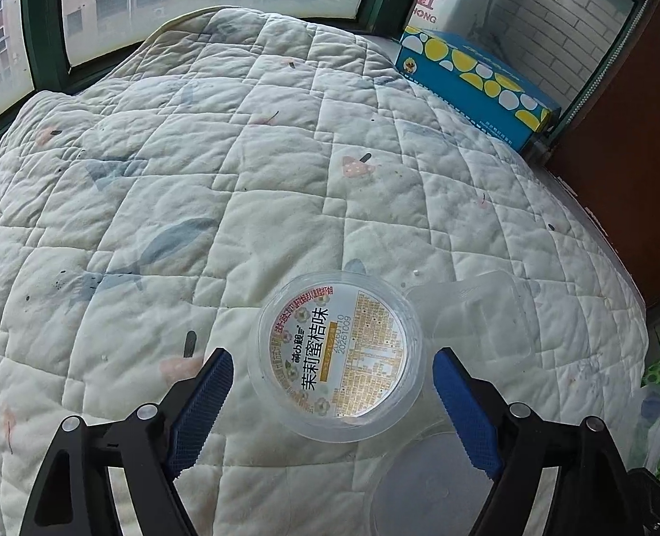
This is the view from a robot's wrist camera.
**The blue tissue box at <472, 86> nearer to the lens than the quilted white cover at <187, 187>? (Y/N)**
N

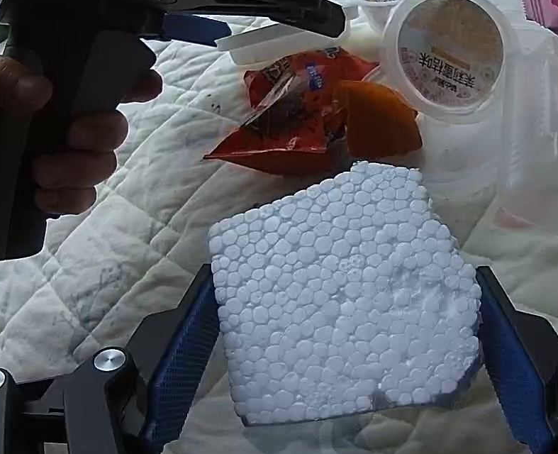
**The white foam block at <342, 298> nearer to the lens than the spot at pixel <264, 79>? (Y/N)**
Y

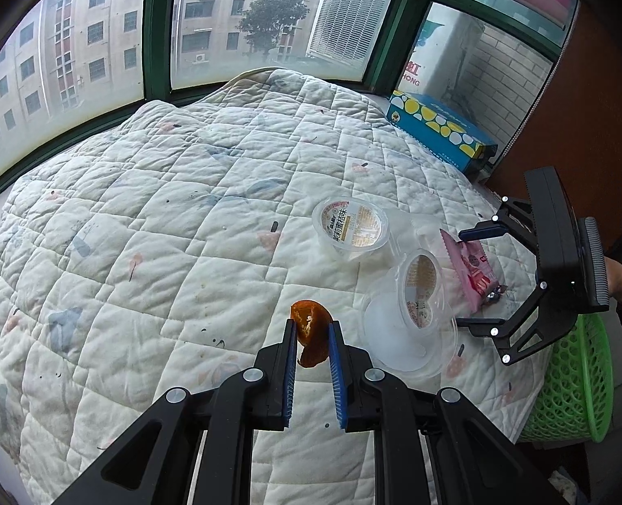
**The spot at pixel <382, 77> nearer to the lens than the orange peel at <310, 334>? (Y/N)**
N

